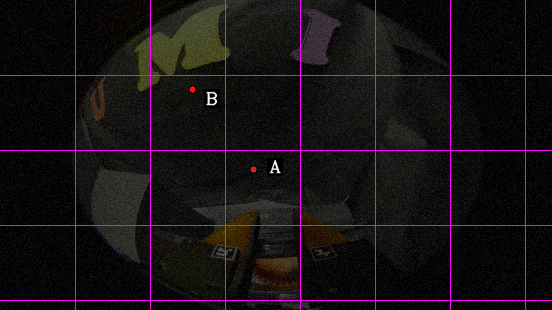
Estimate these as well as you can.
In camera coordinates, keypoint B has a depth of 32.7cm.
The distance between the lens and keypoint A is 72.5cm.
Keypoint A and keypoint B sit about 53.4cm from each other.
